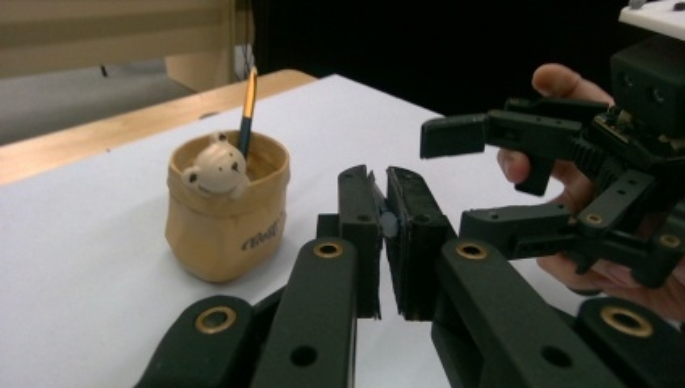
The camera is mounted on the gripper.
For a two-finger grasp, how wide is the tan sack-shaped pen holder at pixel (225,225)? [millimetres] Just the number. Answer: 73
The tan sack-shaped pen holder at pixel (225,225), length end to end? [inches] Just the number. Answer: 4.1
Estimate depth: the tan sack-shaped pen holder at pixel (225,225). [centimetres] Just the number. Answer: 21.2
